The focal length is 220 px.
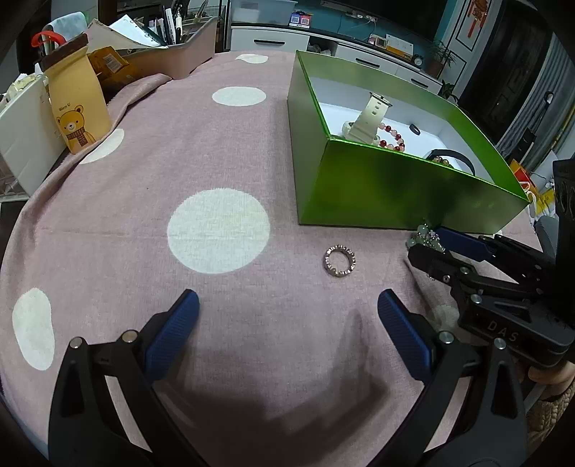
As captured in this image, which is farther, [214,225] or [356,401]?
[214,225]

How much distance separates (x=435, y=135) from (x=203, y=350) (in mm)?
429

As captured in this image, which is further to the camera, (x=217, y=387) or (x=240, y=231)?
(x=240, y=231)

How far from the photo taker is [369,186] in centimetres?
12.3

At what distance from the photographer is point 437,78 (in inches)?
60.82

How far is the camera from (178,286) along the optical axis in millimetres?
119

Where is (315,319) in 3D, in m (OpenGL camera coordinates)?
(0.017, -0.055, -0.123)

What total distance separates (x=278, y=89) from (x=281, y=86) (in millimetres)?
15

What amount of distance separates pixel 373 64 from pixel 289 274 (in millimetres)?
2050

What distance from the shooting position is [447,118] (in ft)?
0.87

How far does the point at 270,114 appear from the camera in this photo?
0.23 m

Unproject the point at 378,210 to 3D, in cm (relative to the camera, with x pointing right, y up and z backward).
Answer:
(6.3, 1.2, -14.4)

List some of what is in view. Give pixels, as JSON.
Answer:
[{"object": "necklace", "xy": [426, 235]}, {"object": "white box", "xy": [22, 144]}, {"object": "silver ring", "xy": [340, 260]}, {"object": "yellow bear-print container", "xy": [77, 111]}]

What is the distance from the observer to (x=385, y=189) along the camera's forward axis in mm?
125

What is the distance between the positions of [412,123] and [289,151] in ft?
0.78

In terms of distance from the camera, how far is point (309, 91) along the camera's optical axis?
5.07 inches

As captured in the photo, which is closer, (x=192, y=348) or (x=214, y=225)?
(x=192, y=348)

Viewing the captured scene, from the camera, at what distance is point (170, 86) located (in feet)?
0.84
